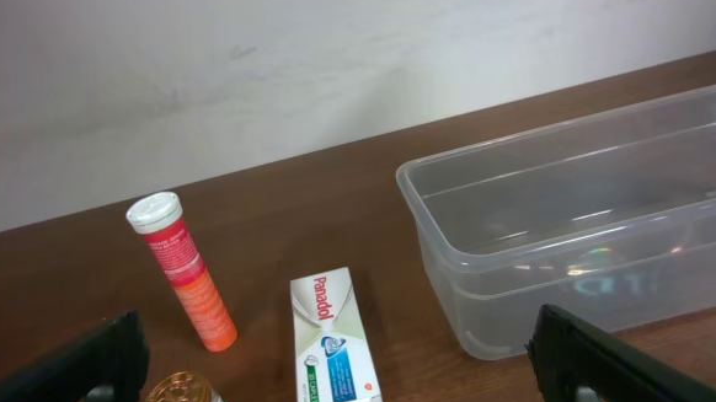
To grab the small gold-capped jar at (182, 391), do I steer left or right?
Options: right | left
left
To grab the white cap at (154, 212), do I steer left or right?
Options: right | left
left
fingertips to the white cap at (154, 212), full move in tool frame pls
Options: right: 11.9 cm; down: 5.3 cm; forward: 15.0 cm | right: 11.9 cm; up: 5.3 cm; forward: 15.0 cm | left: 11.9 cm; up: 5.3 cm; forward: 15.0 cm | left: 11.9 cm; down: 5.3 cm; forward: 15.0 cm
left: 11.9 cm; down: 5.3 cm; forward: 15.0 cm
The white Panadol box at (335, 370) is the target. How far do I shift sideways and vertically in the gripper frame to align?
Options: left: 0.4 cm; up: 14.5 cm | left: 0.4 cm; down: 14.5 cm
left: 0.4 cm; down: 14.5 cm
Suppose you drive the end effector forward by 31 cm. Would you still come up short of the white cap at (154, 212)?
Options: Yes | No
No
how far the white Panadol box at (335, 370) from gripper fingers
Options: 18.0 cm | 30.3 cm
18.0 cm
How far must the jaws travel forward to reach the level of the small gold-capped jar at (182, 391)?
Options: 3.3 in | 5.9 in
3.3 in
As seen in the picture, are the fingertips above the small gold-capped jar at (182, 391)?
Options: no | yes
yes
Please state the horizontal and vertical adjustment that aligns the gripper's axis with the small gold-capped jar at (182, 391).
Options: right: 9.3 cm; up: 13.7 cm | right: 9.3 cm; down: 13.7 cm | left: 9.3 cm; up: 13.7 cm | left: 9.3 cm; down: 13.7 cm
left: 9.3 cm; down: 13.7 cm
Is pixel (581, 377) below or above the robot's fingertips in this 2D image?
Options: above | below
below
